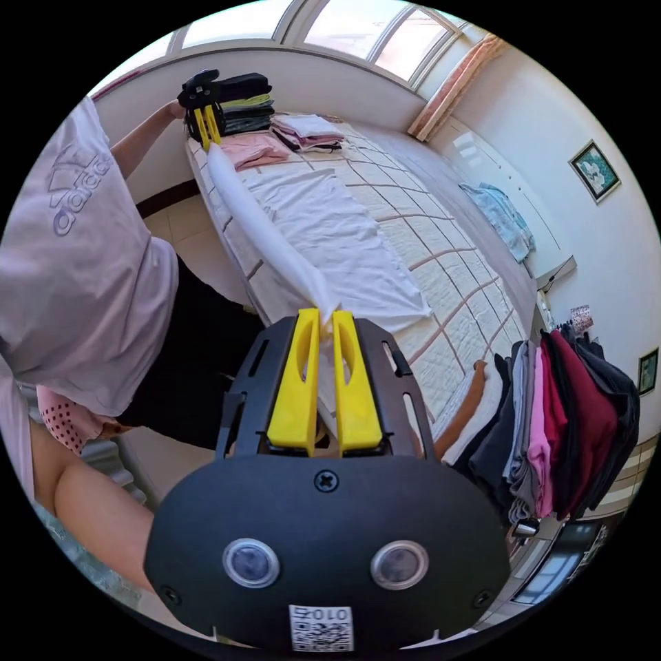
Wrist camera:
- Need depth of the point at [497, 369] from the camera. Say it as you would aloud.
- thirty-six centimetres
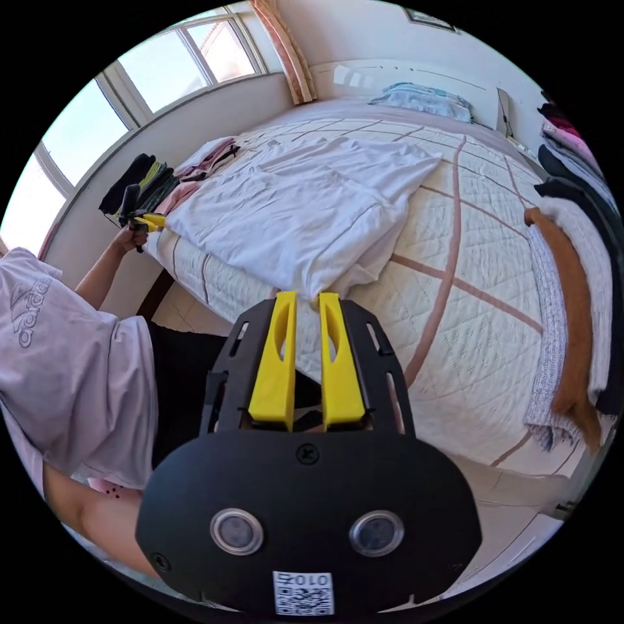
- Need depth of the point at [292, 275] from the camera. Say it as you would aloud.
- nineteen centimetres
